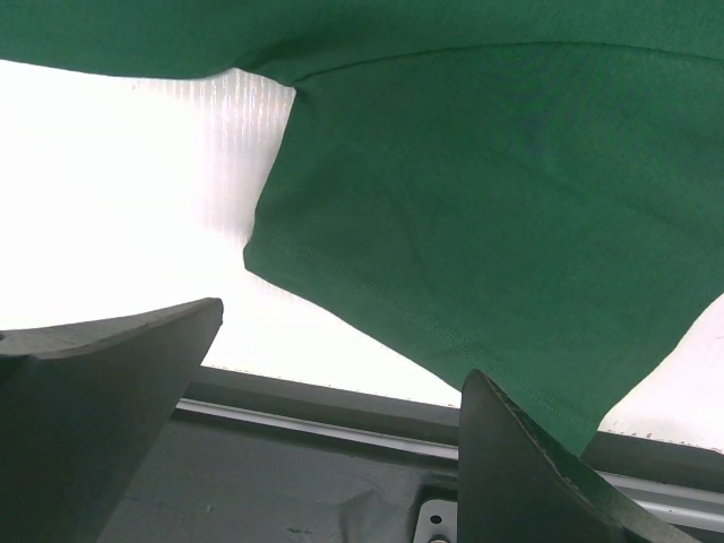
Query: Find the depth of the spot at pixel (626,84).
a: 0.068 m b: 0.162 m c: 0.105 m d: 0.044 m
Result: b
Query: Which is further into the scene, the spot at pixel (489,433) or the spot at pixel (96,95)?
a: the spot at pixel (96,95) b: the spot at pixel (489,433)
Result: a
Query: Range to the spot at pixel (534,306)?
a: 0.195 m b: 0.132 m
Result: a
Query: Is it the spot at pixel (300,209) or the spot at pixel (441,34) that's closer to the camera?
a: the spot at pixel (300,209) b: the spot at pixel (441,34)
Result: b
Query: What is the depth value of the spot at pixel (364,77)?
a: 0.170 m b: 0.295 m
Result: a
